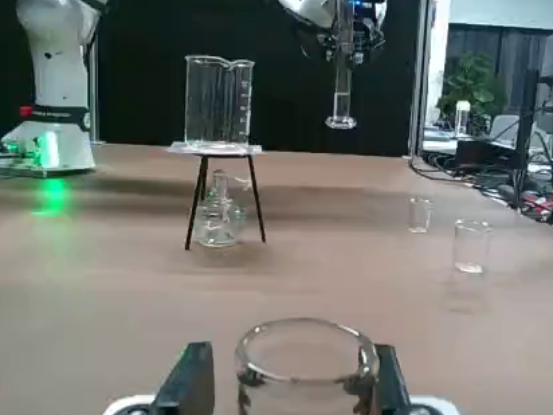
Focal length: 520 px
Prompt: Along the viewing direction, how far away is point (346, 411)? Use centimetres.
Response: Somewhere near 13.7 centimetres.

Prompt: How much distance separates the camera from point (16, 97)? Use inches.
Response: Close to 53.3 inches.

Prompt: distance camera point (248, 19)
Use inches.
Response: That's 69.5 inches.

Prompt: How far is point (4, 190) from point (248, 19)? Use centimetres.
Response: Best guess: 105.5 centimetres.

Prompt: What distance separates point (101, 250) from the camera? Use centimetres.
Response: Around 67.5 centimetres.

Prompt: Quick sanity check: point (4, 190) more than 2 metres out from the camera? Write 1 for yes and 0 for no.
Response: 0

